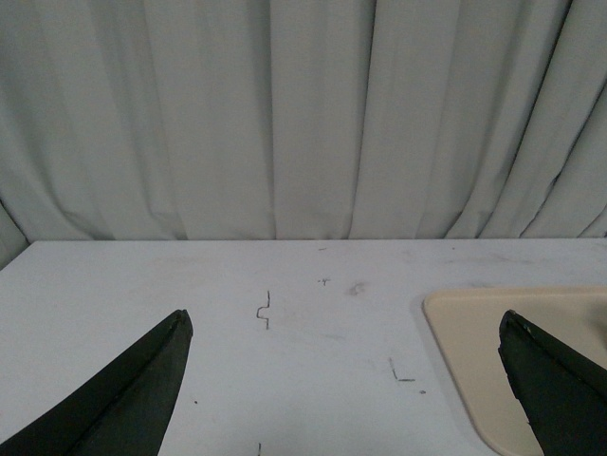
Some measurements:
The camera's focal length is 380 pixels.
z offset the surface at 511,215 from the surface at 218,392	8.9 inches
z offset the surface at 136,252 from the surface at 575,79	5.0 inches
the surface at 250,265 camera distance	22.1 inches
